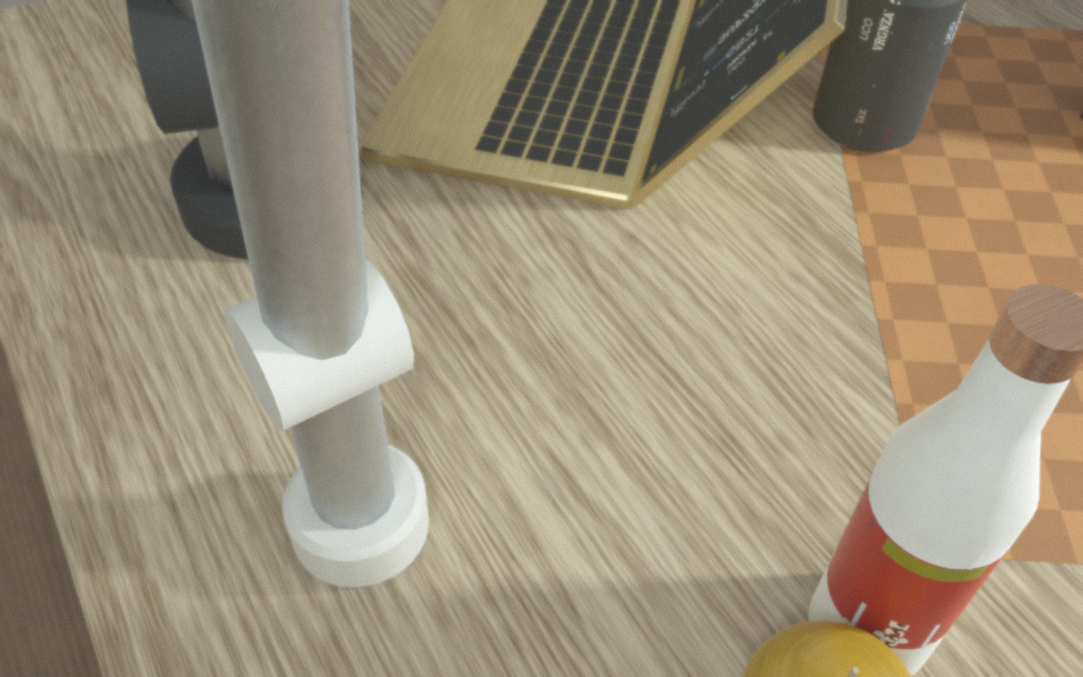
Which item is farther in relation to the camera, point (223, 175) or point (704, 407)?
point (223, 175)

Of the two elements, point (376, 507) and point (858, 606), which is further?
point (376, 507)

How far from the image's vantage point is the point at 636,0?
2.857 feet

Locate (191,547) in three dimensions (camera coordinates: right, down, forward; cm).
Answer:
(-18.4, 10.9, 52.7)

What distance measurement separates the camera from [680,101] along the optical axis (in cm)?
72.7

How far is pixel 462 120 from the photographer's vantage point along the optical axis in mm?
753

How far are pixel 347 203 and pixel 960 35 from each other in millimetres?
715

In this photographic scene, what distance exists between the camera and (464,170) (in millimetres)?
719

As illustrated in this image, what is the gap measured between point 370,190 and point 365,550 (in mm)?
311

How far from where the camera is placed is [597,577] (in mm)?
520

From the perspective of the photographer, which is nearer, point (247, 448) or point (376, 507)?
point (376, 507)

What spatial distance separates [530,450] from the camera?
0.57 metres

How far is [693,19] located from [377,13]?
0.890ft

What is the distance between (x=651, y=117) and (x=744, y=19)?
98mm

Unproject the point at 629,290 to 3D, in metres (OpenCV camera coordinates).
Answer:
(0.057, -0.031, 0.657)

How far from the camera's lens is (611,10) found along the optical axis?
0.86 m

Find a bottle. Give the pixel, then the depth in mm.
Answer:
[955, 484], 374 mm

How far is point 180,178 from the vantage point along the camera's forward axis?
2.190 ft
